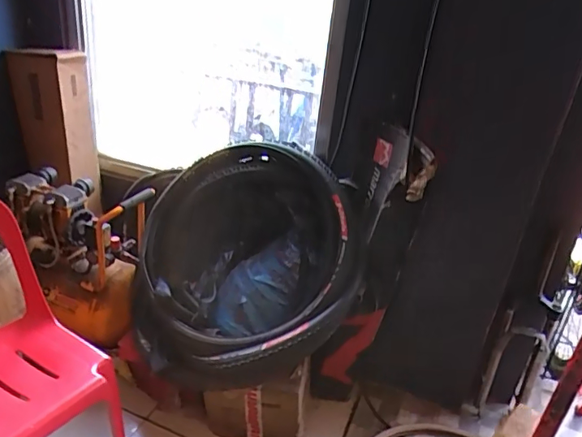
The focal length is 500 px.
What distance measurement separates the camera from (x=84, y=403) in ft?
3.720

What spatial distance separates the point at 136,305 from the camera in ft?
5.100

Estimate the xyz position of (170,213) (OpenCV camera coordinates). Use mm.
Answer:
(-394, -17, 1646)

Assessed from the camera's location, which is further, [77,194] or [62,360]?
[77,194]

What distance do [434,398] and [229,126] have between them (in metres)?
1.232

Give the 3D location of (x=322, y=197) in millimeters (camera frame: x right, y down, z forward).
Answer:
(91, -59, 1440)

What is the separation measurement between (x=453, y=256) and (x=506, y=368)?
0.455m

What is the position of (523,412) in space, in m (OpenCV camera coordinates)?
(0.704, 0.585, 1.516)

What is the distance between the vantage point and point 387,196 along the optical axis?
1.377 m

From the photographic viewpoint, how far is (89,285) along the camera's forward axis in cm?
159.9

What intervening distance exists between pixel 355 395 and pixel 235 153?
88.2 centimetres

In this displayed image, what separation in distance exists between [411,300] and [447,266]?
158mm

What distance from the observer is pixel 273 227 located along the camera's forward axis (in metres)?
1.575

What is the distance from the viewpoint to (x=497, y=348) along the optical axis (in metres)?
1.565

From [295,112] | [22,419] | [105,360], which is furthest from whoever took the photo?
[295,112]

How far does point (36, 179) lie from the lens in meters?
1.642

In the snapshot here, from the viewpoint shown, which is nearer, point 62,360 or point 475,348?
point 62,360

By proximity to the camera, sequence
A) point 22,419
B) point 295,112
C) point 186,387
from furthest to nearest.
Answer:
1. point 295,112
2. point 186,387
3. point 22,419

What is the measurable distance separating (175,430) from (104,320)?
1.345 ft

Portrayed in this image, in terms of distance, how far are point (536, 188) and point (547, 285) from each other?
0.356m

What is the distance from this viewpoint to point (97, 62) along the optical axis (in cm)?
184.7

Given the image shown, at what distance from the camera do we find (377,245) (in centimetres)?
143.5

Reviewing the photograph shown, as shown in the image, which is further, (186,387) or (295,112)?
(295,112)
